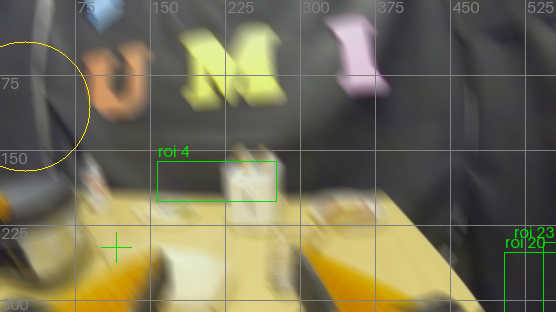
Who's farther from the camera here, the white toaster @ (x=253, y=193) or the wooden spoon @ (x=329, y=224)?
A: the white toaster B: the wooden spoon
A
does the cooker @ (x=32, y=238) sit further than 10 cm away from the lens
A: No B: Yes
B
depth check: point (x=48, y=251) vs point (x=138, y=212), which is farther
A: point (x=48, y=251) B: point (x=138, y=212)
B
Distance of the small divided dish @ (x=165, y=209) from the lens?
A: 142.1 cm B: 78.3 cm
B
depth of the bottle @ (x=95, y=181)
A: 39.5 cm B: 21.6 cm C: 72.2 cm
C
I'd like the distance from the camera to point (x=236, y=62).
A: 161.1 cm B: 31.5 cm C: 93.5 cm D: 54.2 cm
C
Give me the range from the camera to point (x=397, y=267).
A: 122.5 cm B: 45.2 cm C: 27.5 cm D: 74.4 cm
B
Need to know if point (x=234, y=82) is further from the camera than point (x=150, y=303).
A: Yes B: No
A
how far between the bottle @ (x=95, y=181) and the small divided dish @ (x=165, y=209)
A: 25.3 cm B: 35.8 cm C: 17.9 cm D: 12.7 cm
A
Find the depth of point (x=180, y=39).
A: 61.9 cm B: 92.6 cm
B
